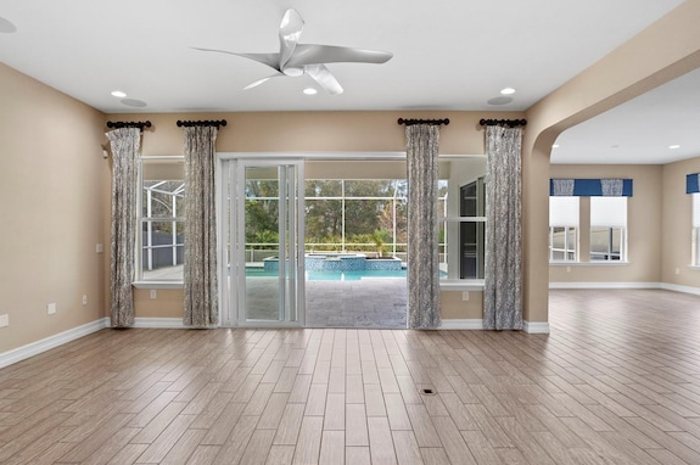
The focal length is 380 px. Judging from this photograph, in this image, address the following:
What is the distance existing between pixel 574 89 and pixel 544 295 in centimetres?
252

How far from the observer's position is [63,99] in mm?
4421

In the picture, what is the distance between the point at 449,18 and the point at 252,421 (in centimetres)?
330

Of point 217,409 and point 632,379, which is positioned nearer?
point 217,409

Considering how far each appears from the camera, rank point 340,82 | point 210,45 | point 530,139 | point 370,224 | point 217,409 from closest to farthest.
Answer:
1. point 217,409
2. point 210,45
3. point 340,82
4. point 530,139
5. point 370,224

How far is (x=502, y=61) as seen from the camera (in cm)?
368

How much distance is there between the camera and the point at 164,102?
4.75 meters

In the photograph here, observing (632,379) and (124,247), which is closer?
(632,379)

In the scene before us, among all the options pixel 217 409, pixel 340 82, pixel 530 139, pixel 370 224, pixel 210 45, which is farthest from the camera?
pixel 370 224

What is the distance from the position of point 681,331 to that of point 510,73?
4.16 metres

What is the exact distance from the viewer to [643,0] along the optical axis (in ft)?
8.89

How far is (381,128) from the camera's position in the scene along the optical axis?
512 cm

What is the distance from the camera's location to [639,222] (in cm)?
884

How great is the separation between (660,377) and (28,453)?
485 centimetres

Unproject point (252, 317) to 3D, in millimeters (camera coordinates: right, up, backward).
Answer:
(-1355, -1176, -5199)

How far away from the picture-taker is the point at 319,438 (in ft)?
7.76

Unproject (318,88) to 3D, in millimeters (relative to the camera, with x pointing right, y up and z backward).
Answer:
(-362, 1628, -4295)

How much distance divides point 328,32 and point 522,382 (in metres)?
3.42

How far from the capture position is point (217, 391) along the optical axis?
10.0 ft

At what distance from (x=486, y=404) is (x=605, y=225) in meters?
7.98

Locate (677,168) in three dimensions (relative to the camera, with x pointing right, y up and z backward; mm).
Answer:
(7216, 1404, -8505)

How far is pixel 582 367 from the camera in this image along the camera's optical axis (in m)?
3.71

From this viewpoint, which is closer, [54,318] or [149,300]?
[54,318]
